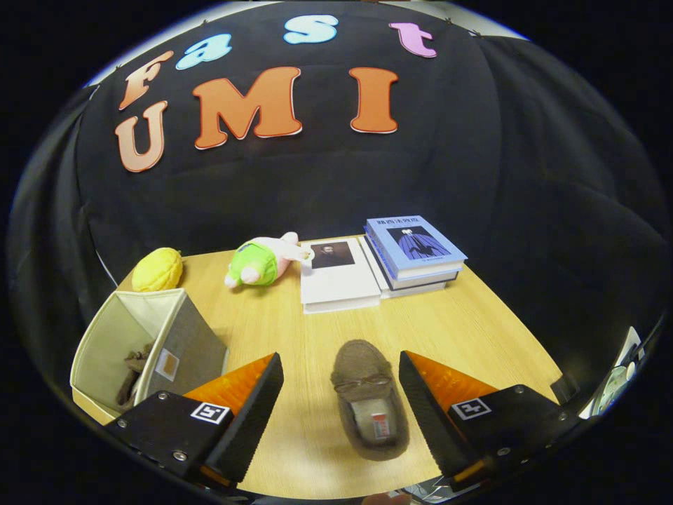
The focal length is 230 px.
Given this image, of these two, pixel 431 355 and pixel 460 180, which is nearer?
pixel 431 355

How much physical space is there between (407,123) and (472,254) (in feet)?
2.269

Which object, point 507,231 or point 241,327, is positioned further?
point 507,231

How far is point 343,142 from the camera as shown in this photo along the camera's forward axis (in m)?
0.656

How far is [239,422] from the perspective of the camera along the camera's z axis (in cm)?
6.0

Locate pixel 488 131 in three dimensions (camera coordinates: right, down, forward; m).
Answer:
(0.587, -0.551, 0.624)

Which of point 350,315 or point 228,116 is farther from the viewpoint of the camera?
point 228,116

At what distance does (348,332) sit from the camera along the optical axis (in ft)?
1.281

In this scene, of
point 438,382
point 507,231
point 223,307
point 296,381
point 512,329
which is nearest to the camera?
point 438,382

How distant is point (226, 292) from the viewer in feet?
1.654

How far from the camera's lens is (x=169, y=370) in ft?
0.603

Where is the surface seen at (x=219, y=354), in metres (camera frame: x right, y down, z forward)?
(-0.202, 0.198, 0.321)

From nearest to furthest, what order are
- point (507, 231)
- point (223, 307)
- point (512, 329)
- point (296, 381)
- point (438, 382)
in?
1. point (438, 382)
2. point (296, 381)
3. point (512, 329)
4. point (223, 307)
5. point (507, 231)

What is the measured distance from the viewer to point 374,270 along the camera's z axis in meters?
0.509

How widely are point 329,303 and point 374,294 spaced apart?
8.9 cm

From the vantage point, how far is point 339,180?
730 millimetres

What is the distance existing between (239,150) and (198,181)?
18.6cm

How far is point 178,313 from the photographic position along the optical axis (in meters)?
0.241

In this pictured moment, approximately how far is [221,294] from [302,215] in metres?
0.415

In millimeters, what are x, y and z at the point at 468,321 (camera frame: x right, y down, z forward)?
(258, 152, 377)

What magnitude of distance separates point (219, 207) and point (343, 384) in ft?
2.389

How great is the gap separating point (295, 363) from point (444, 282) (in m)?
0.359

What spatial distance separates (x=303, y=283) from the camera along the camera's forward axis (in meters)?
0.478
